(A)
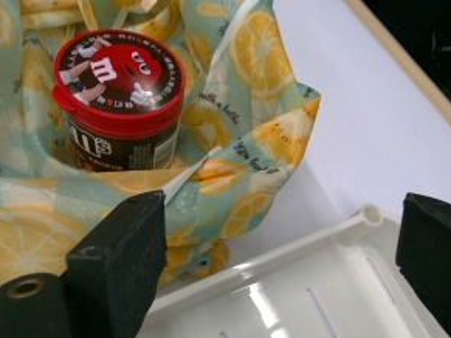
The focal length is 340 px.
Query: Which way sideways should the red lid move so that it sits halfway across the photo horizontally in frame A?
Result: right
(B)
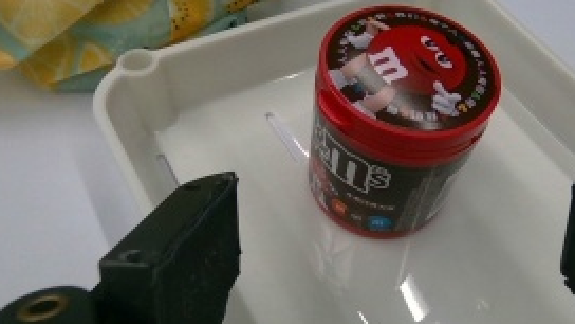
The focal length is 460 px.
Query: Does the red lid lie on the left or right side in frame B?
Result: right
